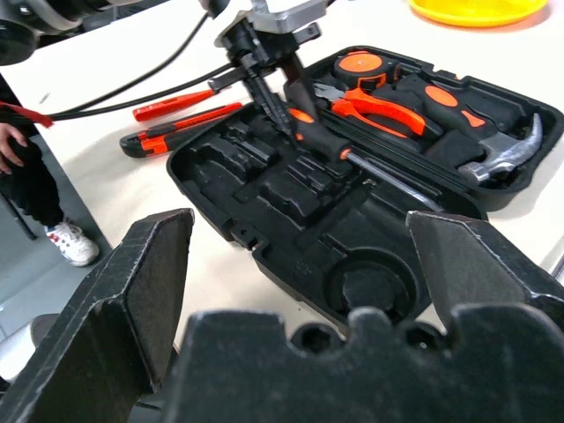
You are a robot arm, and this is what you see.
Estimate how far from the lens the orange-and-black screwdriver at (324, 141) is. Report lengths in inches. Approx. 11.3 in
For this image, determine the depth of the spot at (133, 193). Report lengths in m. Approx. 0.320 m
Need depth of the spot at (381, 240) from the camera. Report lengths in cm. Approx. 23.5 cm
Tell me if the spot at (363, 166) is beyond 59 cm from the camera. No
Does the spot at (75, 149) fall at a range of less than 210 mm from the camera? No
